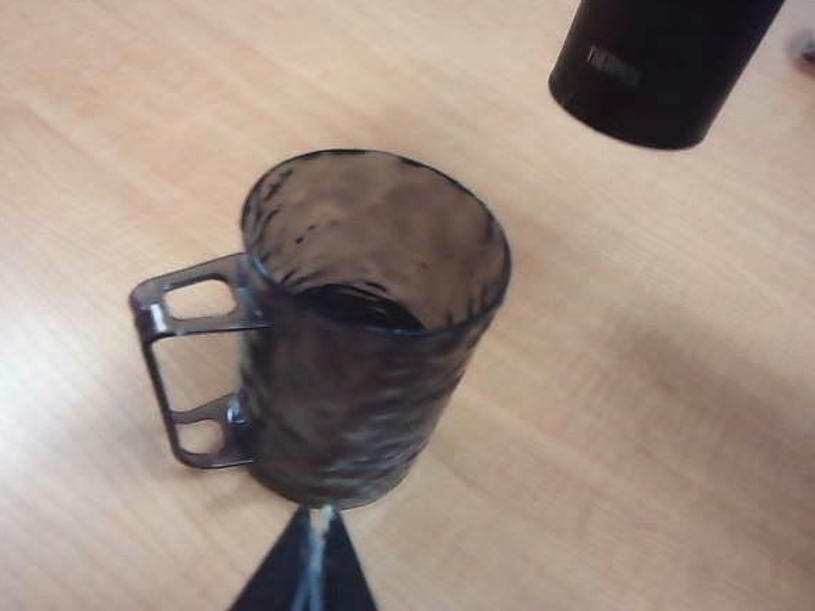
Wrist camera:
Prompt: How do I reposition the tool tip sideways and up or down so it's aimed at the black thermos cup near x=676, y=34?
[1] right: 10.2 centimetres and up: 4.8 centimetres [2] left: 10.2 centimetres and down: 4.8 centimetres [3] left: 10.2 centimetres and up: 4.8 centimetres [4] right: 10.2 centimetres and down: 4.8 centimetres
Response: 1

Prompt: From the fingertips, how far forward (along the gripper axis) is the black thermos cup near x=676, y=34?
[1] 8.3 centimetres [2] 14.9 centimetres [3] 4.7 centimetres
Response: 2

